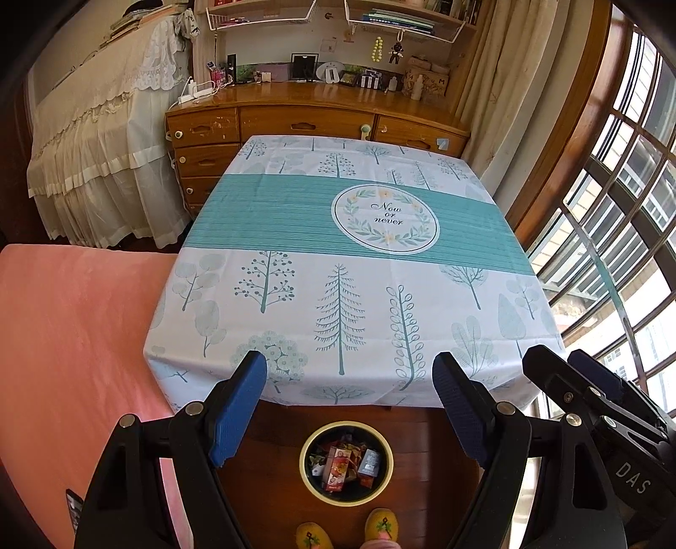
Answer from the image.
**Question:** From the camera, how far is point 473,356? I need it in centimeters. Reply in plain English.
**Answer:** The range from the camera to point 473,356 is 31.8cm.

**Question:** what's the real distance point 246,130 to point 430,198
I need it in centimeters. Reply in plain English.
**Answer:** Measured point to point, point 246,130 and point 430,198 are 73.7cm apart.

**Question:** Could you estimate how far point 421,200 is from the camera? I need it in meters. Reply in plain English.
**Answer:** Point 421,200 has a depth from the camera of 0.517m.

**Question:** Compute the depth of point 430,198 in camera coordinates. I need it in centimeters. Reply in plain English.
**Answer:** The z-distance from the camera to point 430,198 is 52.8cm.

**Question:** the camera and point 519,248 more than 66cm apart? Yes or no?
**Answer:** No.

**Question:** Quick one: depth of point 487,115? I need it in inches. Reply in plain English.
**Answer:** Point 487,115 lies at roughly 25.1in from the camera.

